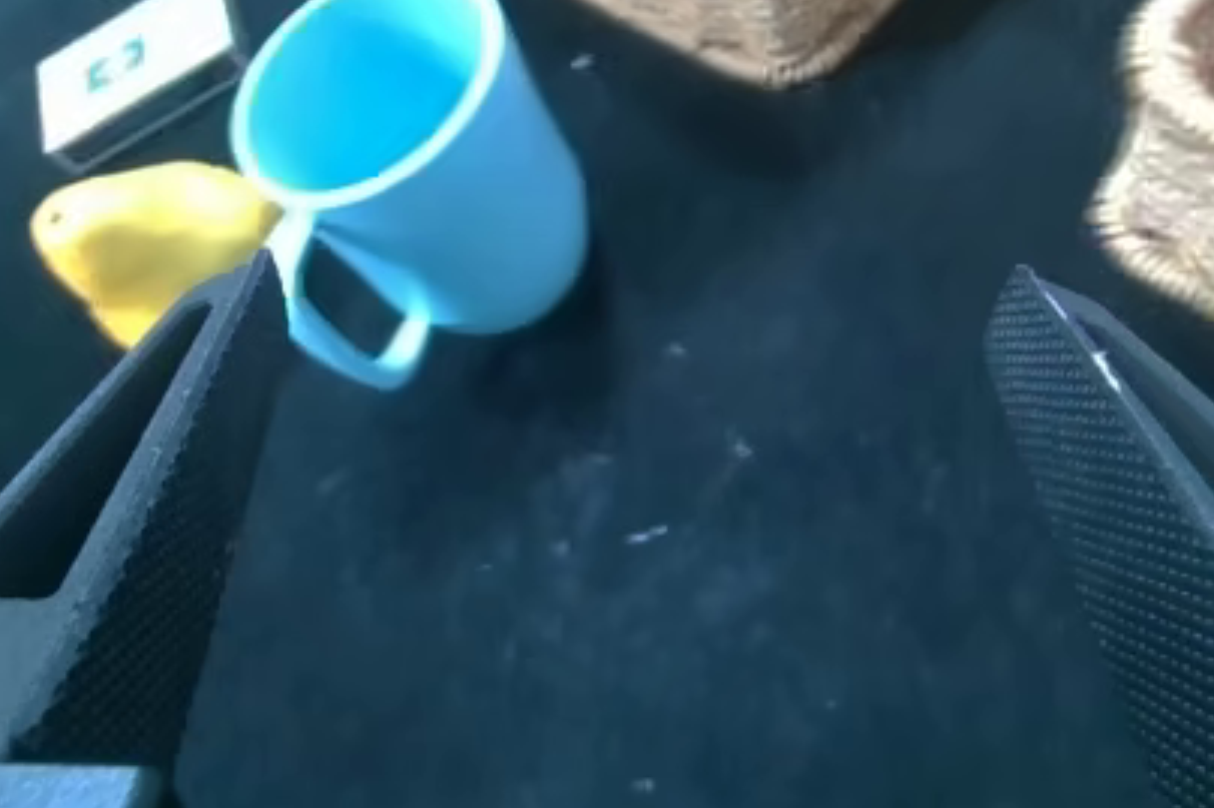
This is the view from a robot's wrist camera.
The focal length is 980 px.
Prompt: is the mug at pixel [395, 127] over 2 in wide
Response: yep

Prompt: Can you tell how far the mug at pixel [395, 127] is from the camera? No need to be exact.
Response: 31 cm

